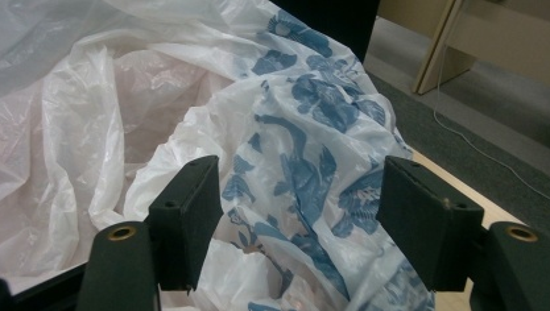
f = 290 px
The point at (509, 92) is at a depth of 1.690m.
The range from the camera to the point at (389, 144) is 0.151m.
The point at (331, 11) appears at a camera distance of 1.269m.
